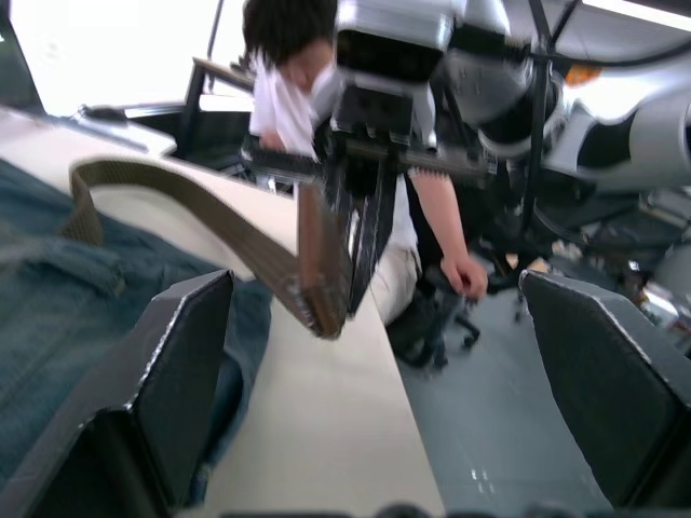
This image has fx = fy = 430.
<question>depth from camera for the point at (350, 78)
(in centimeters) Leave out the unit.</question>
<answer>19.6</answer>
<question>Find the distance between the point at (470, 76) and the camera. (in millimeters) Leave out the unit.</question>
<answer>281</answer>
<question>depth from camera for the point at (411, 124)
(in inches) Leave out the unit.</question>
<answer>7.8</answer>
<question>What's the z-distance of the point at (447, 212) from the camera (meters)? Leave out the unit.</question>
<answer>0.944</answer>
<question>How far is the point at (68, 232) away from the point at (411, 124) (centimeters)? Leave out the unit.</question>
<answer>24.4</answer>
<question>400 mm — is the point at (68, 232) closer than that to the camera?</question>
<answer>yes</answer>
